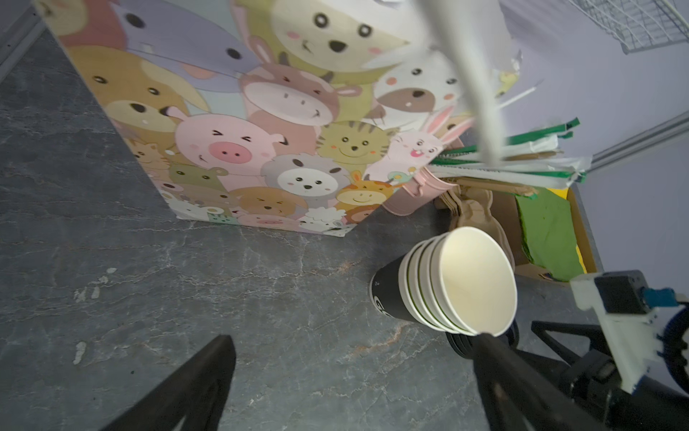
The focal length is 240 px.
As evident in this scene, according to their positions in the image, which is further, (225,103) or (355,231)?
(355,231)

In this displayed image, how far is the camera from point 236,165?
18.1 centimetres

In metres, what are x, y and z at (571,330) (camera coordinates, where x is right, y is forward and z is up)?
(0.268, 0.291, -0.134)

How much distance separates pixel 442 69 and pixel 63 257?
360mm

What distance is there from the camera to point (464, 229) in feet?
0.741

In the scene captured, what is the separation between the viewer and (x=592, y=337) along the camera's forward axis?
27.6 cm

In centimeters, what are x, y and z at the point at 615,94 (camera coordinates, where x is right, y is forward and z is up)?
(58.4, 52.9, 24.2)

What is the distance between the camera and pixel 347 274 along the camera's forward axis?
340 millimetres

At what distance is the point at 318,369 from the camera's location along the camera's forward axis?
288mm

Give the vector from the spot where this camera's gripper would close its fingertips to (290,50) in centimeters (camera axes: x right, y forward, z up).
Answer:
(-2.4, 0.9, 11.6)

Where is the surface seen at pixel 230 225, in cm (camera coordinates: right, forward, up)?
(-14.9, 30.4, -1.5)

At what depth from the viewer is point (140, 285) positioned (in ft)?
0.823

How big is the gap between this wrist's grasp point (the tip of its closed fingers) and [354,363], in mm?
246

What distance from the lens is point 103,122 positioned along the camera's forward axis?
287 millimetres

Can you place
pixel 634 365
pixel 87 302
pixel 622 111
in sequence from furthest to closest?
pixel 622 111 → pixel 87 302 → pixel 634 365

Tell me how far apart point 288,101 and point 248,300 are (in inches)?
9.03

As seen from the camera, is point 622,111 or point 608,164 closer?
point 622,111

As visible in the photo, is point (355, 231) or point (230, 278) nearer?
point (230, 278)

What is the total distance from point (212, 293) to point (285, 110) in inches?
8.85

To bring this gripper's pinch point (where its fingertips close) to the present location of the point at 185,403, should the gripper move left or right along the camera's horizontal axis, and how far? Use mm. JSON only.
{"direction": "left", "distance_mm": 46}

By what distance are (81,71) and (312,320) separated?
0.279 meters

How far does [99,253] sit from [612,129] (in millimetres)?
1019

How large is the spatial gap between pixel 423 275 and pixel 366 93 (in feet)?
0.522

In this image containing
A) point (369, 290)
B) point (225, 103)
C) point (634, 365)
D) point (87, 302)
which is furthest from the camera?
point (369, 290)

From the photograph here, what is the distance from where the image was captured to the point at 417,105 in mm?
140

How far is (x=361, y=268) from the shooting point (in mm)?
351

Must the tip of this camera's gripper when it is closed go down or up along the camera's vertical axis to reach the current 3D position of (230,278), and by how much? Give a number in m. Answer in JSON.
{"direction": "down", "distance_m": 0.022}
